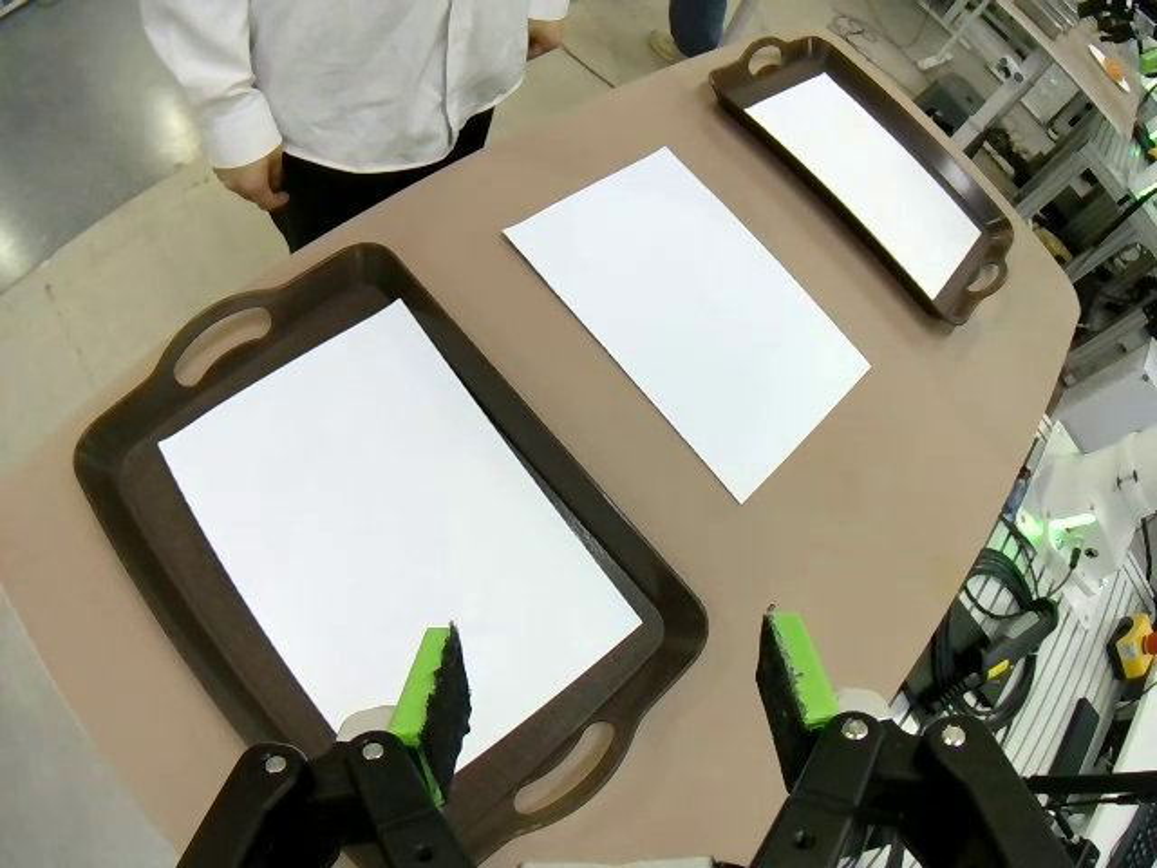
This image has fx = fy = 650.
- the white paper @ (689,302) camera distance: 549 mm
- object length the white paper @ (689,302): 293 mm
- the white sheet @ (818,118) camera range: 690 mm
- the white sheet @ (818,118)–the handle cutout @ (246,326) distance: 667 mm
